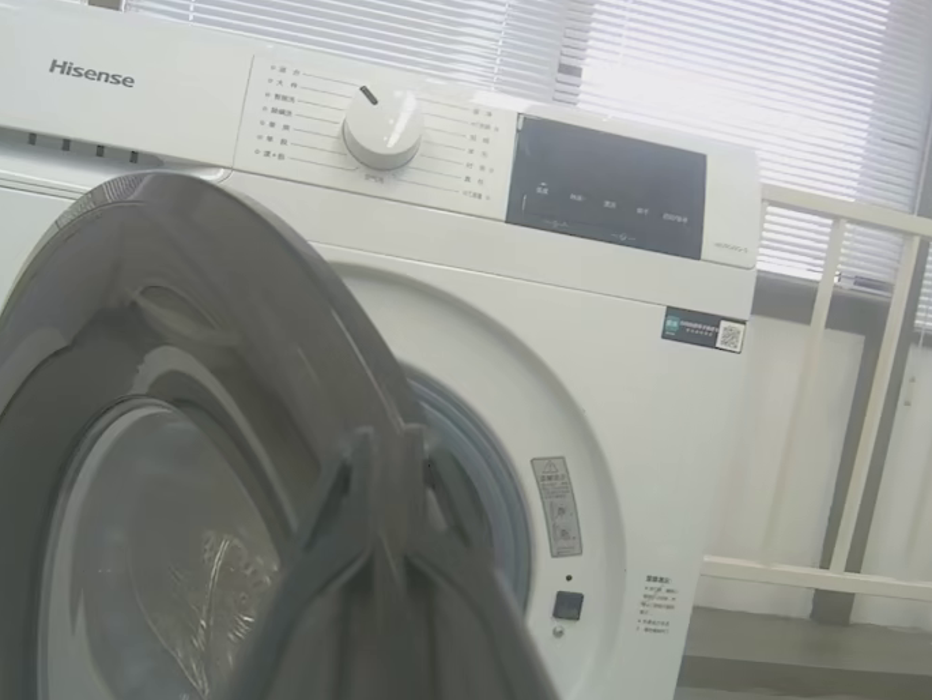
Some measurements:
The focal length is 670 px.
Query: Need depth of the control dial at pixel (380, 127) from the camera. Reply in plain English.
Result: The control dial at pixel (380, 127) has a depth from the camera of 17.7 inches.
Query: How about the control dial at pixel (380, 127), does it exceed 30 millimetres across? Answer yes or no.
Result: yes
